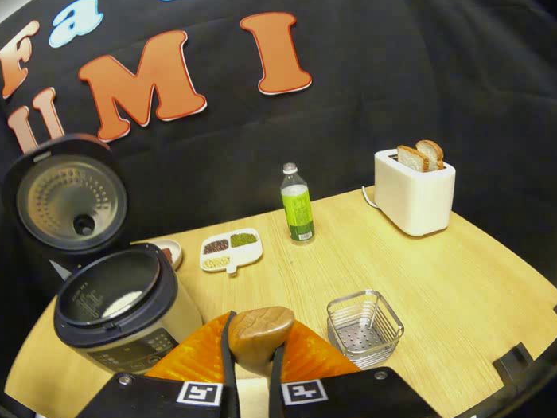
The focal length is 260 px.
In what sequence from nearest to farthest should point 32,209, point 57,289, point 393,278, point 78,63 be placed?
point 32,209, point 393,278, point 78,63, point 57,289

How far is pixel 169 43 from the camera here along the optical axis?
1.794 ft

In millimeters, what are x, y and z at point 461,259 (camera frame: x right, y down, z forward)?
(372, 117, 407)

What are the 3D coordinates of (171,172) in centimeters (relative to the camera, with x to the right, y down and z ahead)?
(-33.8, -13.1, 74.8)

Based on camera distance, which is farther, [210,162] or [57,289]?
[57,289]

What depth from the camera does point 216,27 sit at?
55.6 centimetres

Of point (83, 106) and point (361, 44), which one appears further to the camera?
point (361, 44)

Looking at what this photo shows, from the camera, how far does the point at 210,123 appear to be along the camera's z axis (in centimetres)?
70.2

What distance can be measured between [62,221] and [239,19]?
0.77 m

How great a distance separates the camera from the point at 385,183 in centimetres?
59.8

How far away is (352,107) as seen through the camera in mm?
741

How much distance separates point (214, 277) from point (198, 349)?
1.599ft

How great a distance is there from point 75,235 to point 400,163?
2.265 feet

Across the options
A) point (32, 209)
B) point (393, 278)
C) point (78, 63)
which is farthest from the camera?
point (78, 63)

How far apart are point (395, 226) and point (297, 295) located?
319mm

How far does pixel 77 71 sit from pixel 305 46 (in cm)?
74.4

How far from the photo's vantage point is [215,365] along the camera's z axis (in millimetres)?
85

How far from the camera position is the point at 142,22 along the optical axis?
1.599 ft

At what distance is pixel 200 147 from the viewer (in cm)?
73.1

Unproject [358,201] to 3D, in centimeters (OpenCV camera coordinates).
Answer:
(25.2, -2.7, 77.3)

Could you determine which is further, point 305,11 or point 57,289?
point 57,289

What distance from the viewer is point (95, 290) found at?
1.208ft

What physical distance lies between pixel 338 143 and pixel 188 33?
0.62 meters
